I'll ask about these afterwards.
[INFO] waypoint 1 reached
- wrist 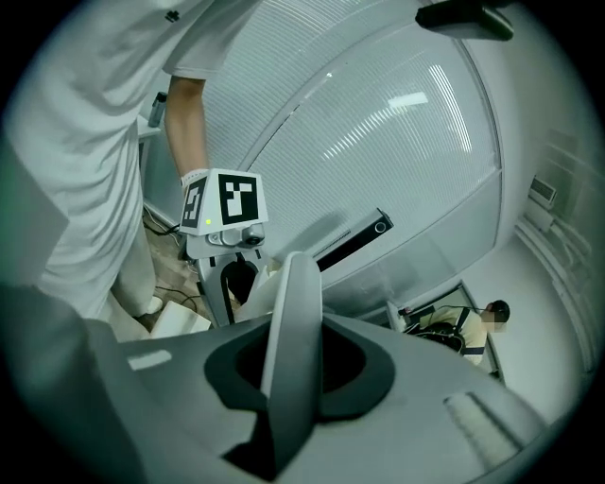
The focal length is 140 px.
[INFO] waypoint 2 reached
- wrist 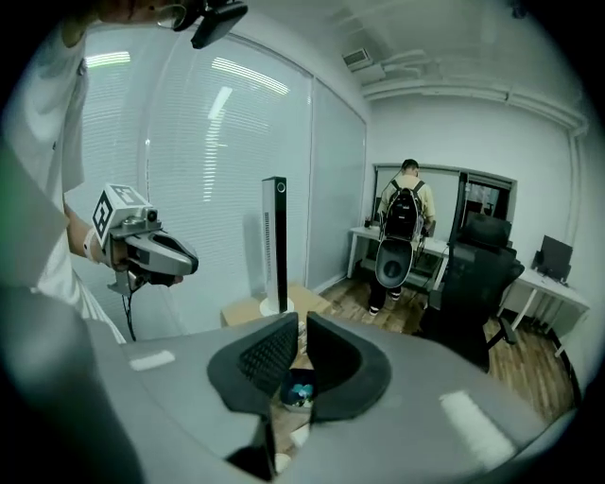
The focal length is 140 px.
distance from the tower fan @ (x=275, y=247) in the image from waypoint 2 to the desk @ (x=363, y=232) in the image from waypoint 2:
1.415 m
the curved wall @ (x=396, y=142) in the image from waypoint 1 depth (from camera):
0.602 m
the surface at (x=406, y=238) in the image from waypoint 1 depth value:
0.999 m
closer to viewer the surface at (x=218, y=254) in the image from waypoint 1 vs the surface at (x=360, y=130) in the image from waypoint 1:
the surface at (x=218, y=254) in the image from waypoint 1
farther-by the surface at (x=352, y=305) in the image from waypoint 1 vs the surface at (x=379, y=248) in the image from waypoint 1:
0.682 m
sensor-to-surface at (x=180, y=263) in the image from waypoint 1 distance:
0.964 m
